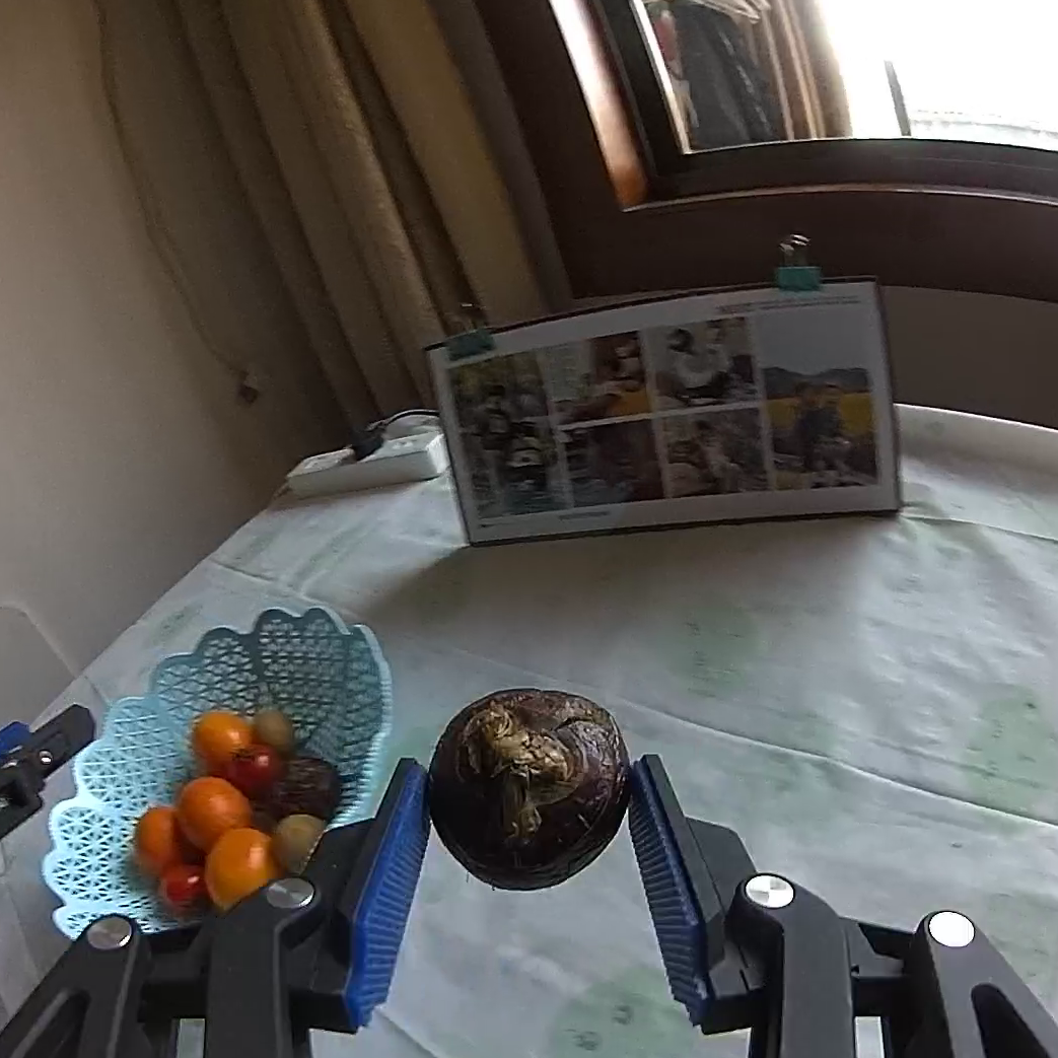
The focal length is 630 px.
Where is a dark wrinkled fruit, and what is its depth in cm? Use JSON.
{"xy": [525, 780], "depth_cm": 10.8}
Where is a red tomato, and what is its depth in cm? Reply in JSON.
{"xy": [256, 767], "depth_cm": 28.3}
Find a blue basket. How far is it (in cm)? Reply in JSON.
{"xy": [323, 671], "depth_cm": 32.5}
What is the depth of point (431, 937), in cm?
21.9
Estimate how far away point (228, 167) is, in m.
0.70
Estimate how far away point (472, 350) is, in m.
0.38
